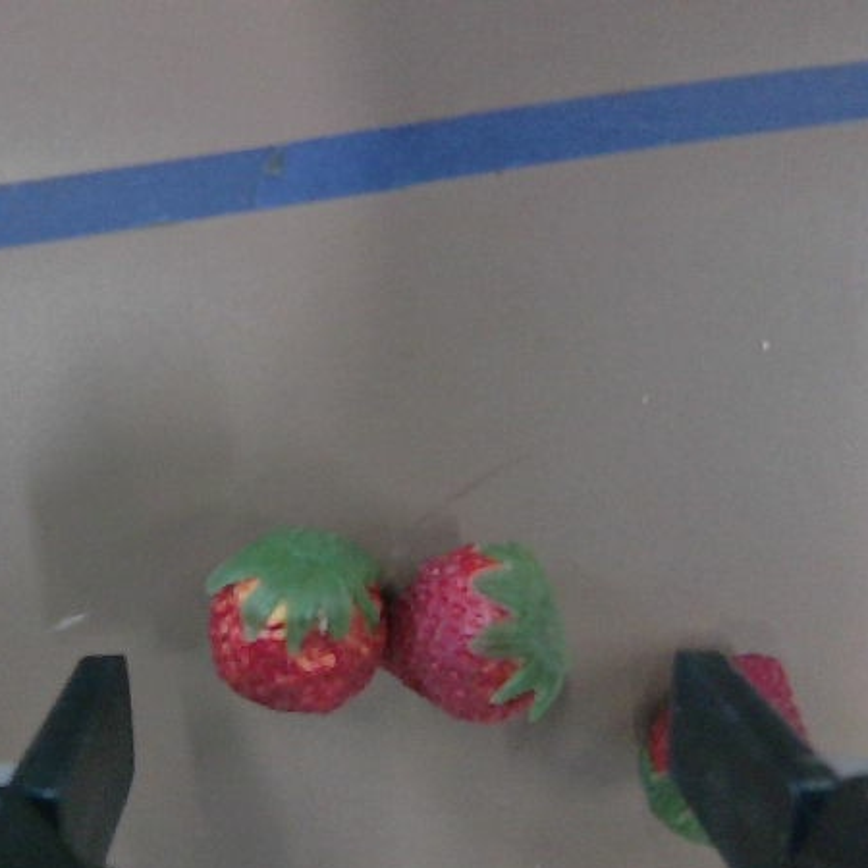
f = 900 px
narrower than 7cm, the small red strawberry @ (479, 647)?
yes

